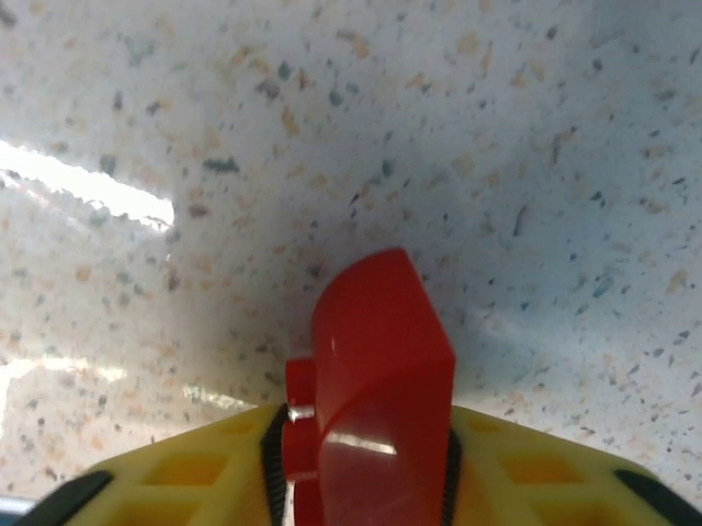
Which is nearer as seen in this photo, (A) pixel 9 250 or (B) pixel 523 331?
(A) pixel 9 250

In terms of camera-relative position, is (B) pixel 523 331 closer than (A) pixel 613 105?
No

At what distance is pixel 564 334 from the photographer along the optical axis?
3.73 inches

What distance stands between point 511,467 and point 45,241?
8.7 cm

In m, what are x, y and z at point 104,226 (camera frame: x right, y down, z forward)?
(-0.042, -0.007, 0.073)

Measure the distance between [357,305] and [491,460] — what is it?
0.105ft

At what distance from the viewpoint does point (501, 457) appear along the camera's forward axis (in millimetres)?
68

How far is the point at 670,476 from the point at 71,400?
6.33 inches

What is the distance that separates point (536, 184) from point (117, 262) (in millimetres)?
76

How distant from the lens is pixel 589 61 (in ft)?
0.222

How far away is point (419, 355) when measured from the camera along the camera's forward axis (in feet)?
0.183

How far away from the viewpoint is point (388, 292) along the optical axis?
69 millimetres

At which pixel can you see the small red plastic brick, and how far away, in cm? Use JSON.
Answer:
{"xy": [373, 373], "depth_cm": 5.6}

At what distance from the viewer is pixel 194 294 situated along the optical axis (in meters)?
0.081

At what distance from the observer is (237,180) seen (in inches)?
2.81

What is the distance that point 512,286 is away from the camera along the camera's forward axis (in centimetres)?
8.7

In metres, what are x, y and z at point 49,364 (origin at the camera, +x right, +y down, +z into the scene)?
(-0.061, 0.019, 0.085)
